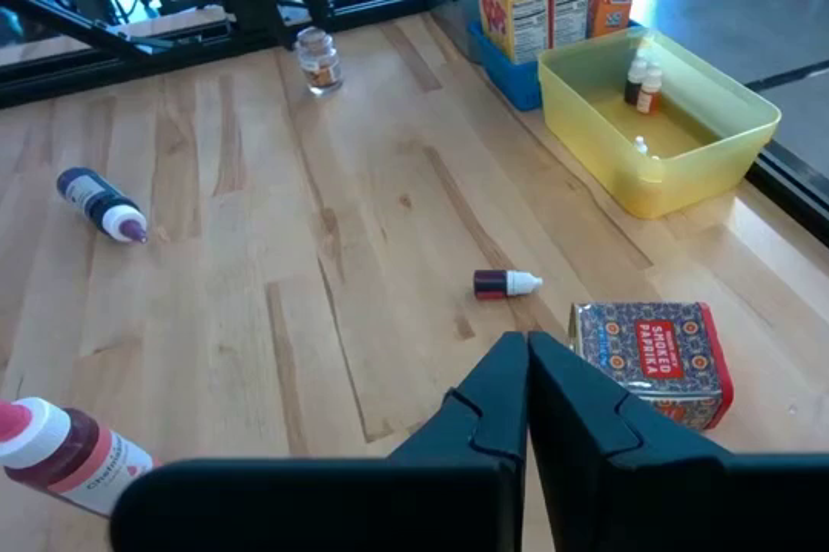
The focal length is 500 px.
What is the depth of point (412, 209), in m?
0.427
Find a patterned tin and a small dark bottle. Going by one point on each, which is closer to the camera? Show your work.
Patterned tin: at (648, 342), depth ≈ 28.2 cm
Small dark bottle: at (109, 209), depth ≈ 39.8 cm
Depths: 28.2 < 39.8
Closer: patterned tin
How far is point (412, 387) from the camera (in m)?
0.320
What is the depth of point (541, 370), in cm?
8.9
